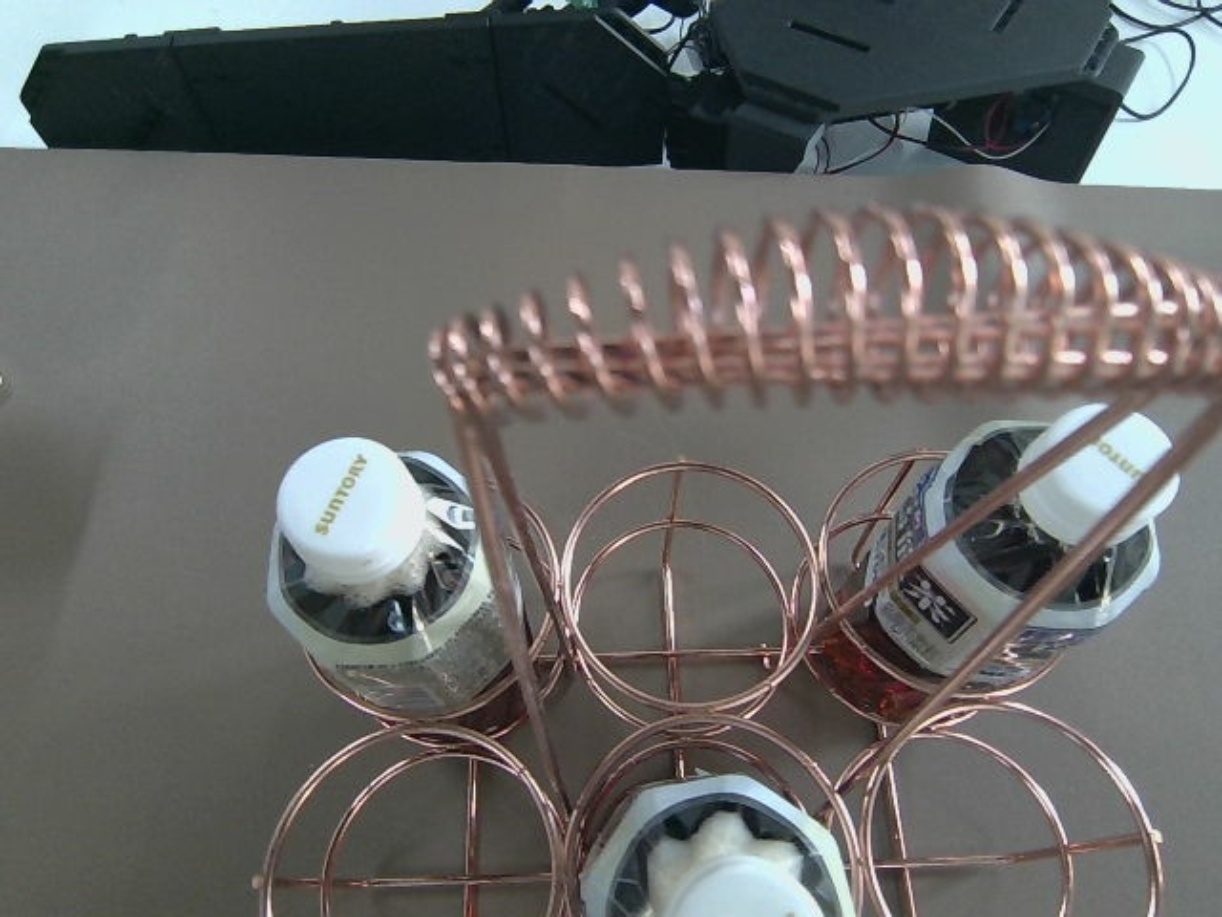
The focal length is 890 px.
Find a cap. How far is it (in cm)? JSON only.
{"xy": [350, 505], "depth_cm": 20.1}
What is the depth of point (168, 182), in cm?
52.7
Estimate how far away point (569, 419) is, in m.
0.46
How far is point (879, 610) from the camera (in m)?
0.30
